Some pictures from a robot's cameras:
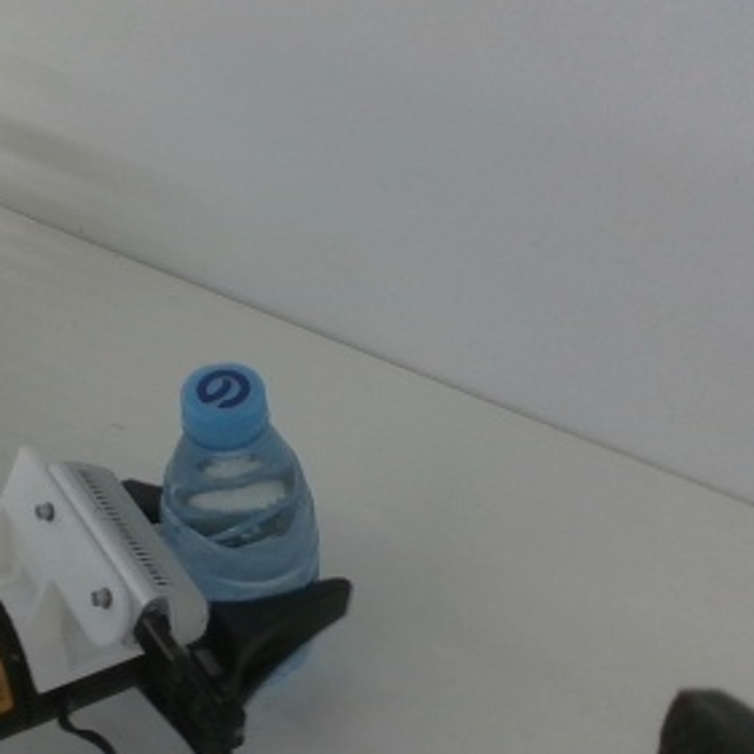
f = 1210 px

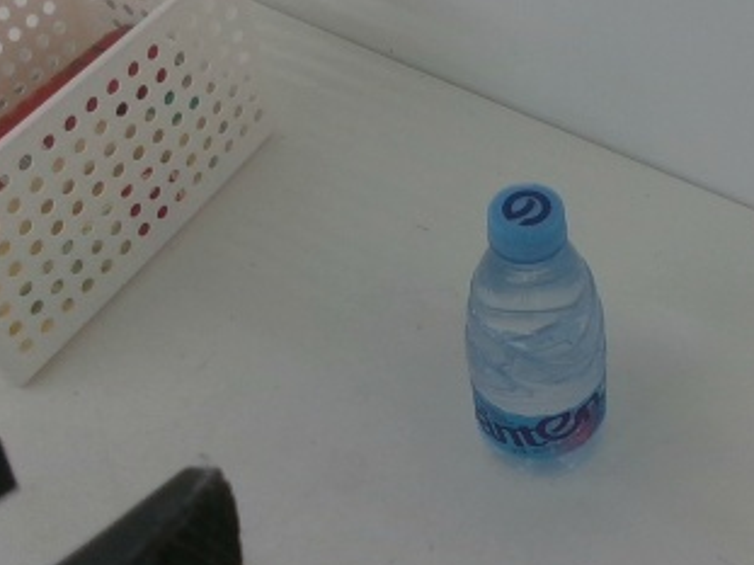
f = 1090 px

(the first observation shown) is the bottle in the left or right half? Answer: Left
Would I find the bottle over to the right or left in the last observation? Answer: Right
